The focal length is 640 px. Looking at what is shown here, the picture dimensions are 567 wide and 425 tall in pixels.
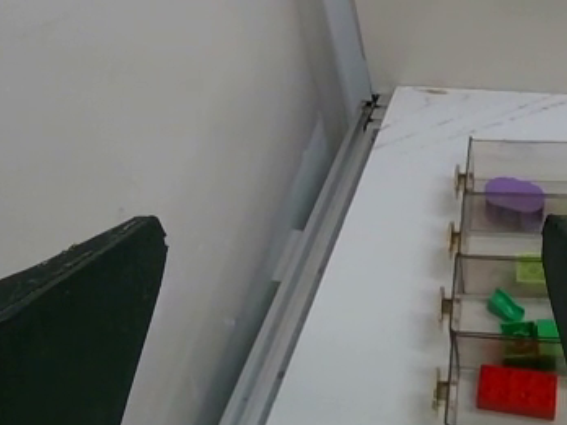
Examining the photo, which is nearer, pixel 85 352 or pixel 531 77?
pixel 85 352

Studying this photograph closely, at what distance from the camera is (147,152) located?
526mm

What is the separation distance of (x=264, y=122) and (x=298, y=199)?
169 mm

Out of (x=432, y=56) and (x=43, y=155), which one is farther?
(x=432, y=56)

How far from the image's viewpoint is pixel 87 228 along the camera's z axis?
0.47m

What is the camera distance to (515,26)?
28.15 inches

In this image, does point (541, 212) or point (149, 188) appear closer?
point (149, 188)

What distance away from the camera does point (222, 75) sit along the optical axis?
63.4 centimetres

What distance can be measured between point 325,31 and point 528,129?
33.6cm

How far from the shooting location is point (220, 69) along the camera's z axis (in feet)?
2.06

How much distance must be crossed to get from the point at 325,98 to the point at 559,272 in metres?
0.84

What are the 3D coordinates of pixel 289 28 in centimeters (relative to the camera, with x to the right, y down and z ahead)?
(0.7, -23.1, 78.9)

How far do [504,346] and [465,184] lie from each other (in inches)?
6.81

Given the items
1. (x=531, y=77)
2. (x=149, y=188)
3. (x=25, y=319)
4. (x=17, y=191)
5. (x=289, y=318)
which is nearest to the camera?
(x=25, y=319)

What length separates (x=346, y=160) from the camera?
2.764 ft

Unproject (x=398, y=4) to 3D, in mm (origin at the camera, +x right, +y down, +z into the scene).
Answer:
(140, -255, 751)

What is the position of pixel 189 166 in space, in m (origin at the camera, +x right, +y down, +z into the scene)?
(-0.083, -0.042, 0.594)

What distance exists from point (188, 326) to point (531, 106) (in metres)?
0.48

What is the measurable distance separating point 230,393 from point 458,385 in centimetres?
27.2

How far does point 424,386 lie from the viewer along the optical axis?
22.02 inches

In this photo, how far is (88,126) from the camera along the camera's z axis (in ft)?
1.50

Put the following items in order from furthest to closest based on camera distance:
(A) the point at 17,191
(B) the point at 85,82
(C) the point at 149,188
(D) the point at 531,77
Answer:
(D) the point at 531,77 > (C) the point at 149,188 > (B) the point at 85,82 > (A) the point at 17,191

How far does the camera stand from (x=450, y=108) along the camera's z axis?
0.80 metres
